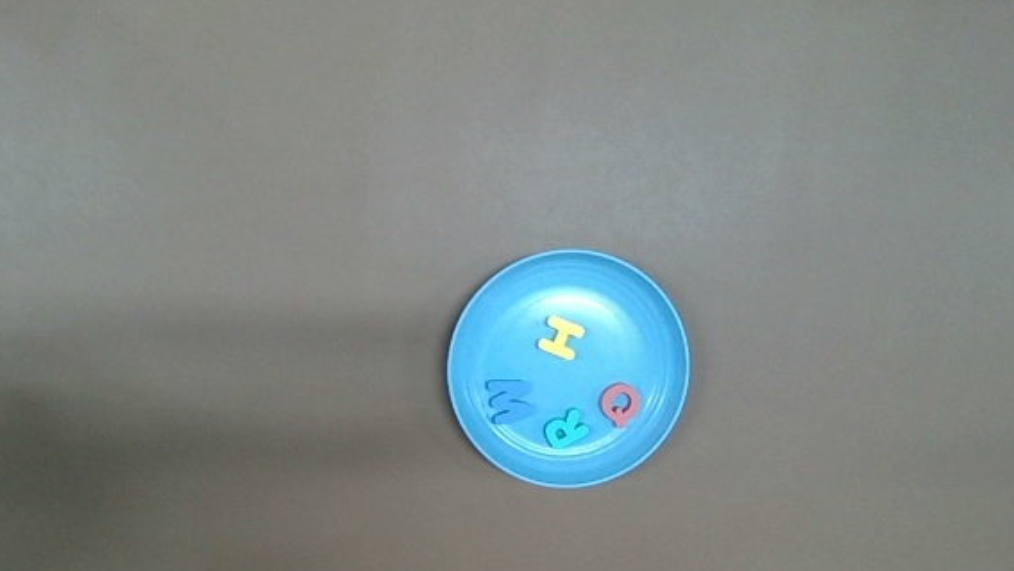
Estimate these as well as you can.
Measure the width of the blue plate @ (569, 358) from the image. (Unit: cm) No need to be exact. Best guess: 20 cm.
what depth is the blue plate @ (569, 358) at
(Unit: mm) Around 578 mm.
